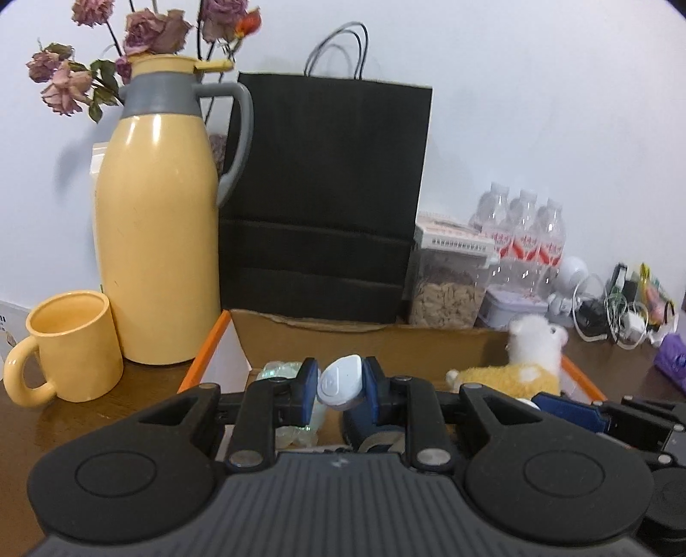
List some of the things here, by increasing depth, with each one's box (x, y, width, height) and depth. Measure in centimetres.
dried pink flower: [115, 56, 17, 28], 23.1 cm
yellow thermos jug: [94, 55, 159, 310], 24.3 cm
white plush toy: [446, 315, 122, 84], 25.0 cm
cardboard box: [179, 310, 426, 135], 29.1 cm
black paper bag: [220, 73, 212, 249], 40.1 cm
clear plastic container: [409, 249, 81, 80], 41.5 cm
plastic water bottle: [506, 189, 35, 103], 48.1 cm
plastic water bottle: [470, 183, 42, 74], 48.1 cm

